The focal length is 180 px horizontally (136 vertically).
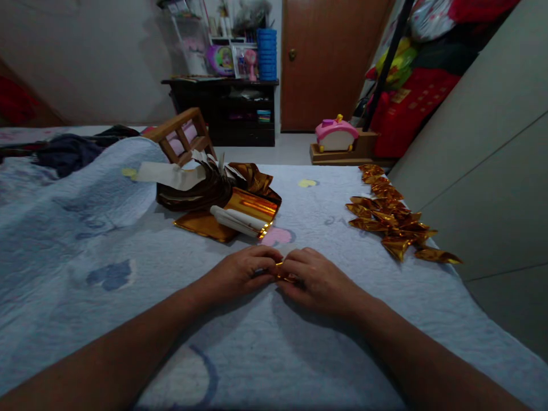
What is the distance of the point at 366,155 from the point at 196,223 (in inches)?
44.85

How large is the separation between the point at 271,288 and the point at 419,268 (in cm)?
26.6

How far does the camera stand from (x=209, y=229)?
0.376 metres

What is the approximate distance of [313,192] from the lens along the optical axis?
47.4cm

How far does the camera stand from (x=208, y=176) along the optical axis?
39.3 centimetres

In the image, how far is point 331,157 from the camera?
3.635ft

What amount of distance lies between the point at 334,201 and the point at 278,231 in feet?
0.591

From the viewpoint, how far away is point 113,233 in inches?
16.06

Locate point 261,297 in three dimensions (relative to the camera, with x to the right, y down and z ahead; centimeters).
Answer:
(-1.9, 18.5, 27.4)

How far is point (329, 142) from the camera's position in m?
1.022

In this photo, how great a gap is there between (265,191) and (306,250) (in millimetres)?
218

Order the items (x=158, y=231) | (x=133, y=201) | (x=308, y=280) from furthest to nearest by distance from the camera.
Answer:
1. (x=133, y=201)
2. (x=158, y=231)
3. (x=308, y=280)

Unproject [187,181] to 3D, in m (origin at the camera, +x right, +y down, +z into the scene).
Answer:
(-0.198, -0.073, 0.410)

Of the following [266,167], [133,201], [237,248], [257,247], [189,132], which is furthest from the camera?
[189,132]

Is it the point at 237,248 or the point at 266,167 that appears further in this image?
the point at 266,167

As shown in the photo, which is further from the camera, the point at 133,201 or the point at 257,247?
the point at 133,201

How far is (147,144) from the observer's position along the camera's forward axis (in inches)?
22.09

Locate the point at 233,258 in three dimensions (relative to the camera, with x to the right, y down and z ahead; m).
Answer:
(-0.058, 0.102, 0.263)

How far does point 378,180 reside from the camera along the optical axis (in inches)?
19.36

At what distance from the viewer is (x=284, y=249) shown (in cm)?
33.9

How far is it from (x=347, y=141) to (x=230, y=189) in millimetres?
938

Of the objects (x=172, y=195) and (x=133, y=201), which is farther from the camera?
(x=133, y=201)

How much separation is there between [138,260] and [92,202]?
0.229 meters
